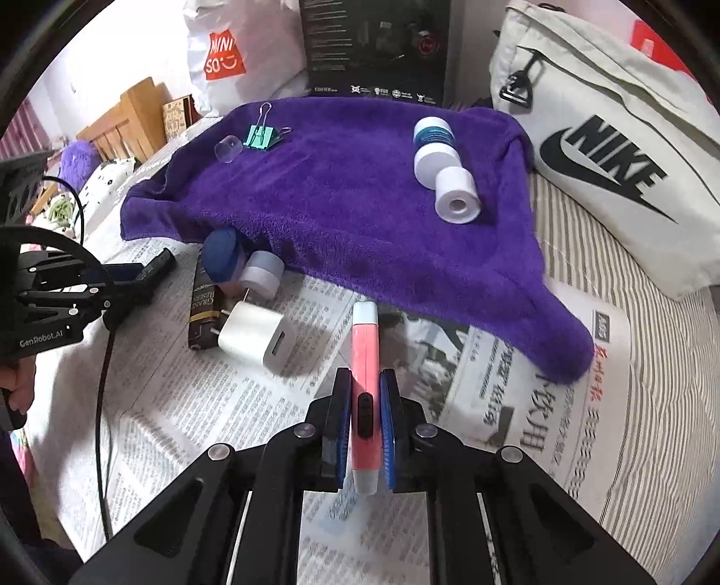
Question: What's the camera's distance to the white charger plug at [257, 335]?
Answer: I'd estimate 11.9 centimeters.

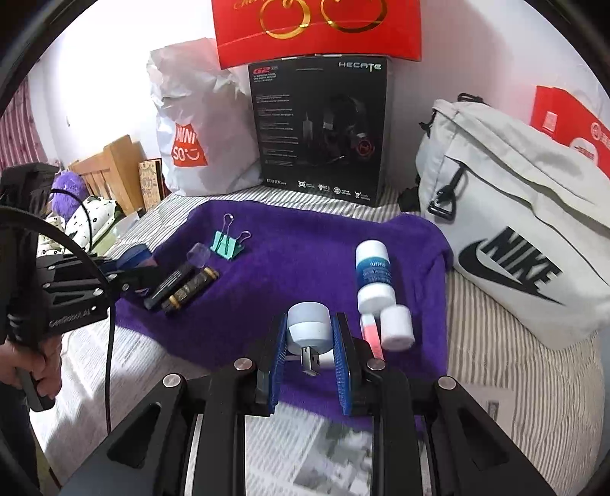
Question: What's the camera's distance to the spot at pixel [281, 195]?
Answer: I'd estimate 40.0 centimeters.

